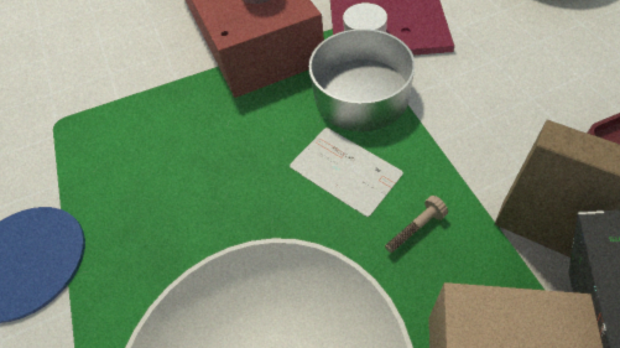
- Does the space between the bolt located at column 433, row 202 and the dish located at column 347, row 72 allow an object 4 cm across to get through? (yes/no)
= yes
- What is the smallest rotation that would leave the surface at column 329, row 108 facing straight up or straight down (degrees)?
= 87
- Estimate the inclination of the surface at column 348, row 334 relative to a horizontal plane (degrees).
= 36
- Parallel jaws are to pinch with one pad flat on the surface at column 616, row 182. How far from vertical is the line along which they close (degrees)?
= 89
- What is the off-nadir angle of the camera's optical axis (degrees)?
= 33
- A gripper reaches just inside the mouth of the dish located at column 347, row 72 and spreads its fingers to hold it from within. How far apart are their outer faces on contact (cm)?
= 9
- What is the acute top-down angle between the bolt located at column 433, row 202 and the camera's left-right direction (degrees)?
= 38
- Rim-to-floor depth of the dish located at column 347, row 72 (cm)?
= 4
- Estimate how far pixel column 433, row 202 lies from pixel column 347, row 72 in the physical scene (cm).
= 17
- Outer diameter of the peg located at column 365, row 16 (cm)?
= 5
